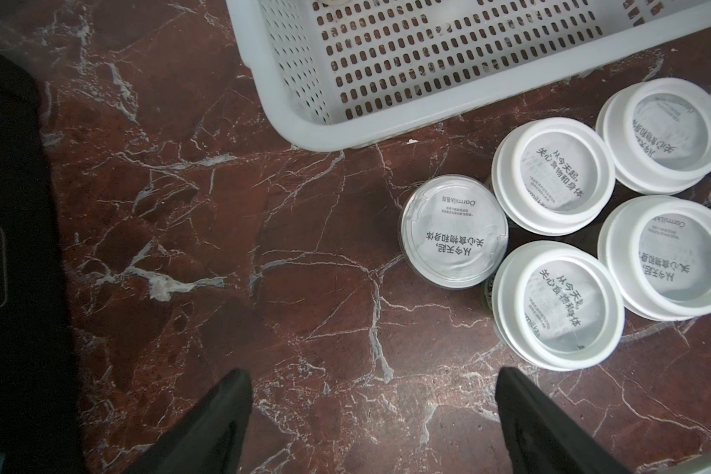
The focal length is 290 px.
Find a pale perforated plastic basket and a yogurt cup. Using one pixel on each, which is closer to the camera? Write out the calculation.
Pale perforated plastic basket: at (440, 42), depth: about 27.5 cm
Yogurt cup: at (662, 123), depth: about 19.5 cm
Comparison: 19.5 < 27.5
Answer: yogurt cup
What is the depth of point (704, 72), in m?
0.271
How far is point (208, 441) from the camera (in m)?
0.071
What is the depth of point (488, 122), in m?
0.268
